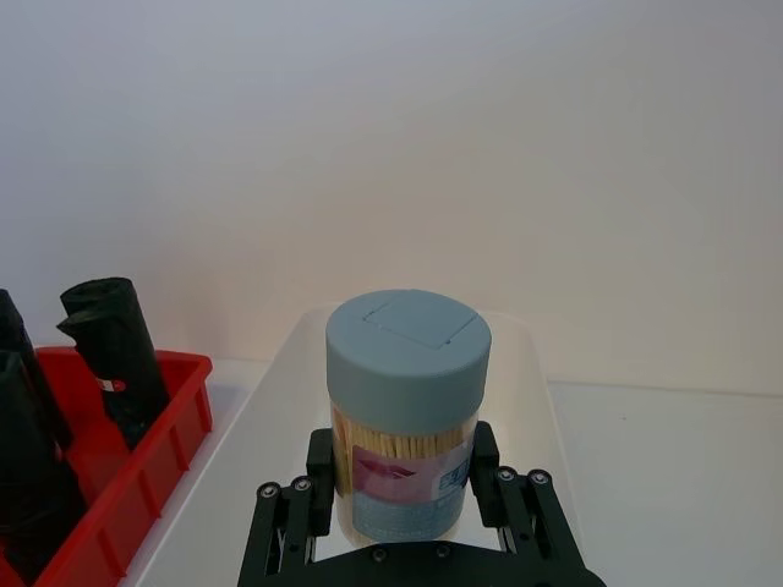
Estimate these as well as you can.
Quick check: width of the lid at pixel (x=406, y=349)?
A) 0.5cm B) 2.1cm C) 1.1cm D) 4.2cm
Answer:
D)
